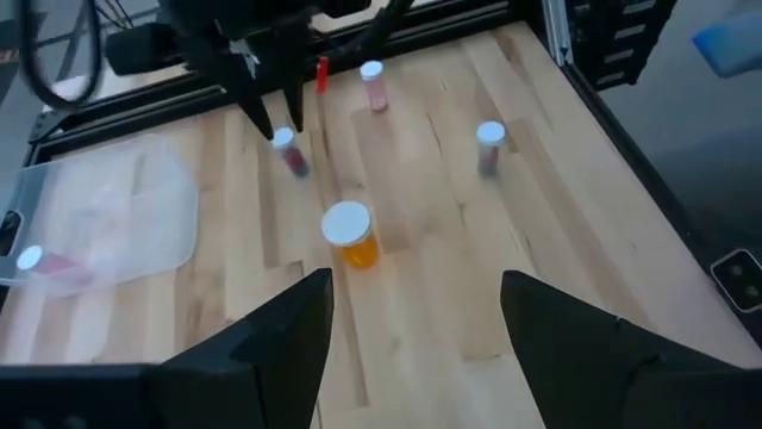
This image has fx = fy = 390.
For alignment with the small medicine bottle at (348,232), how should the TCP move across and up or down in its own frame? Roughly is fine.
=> 4cm left; 7cm down
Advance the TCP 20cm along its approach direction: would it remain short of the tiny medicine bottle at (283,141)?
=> yes
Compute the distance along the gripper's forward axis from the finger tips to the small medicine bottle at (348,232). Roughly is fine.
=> about 22cm
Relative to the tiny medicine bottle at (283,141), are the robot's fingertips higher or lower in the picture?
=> lower
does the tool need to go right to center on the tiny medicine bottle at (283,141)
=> no
